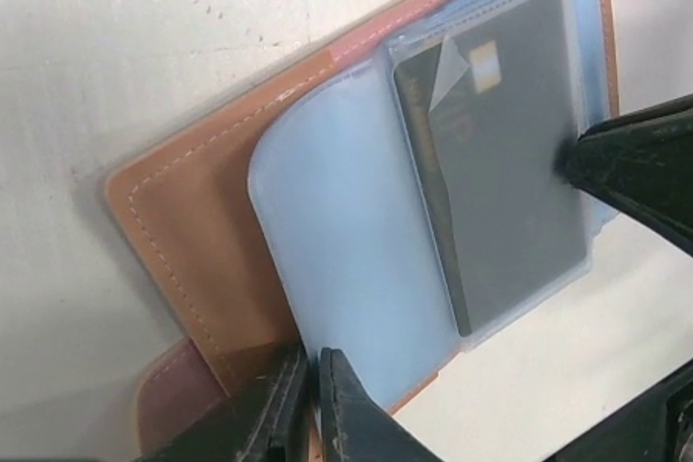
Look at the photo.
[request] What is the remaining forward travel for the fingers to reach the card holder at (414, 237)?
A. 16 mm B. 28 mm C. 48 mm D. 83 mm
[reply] B
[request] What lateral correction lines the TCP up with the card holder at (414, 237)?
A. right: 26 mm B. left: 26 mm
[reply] A
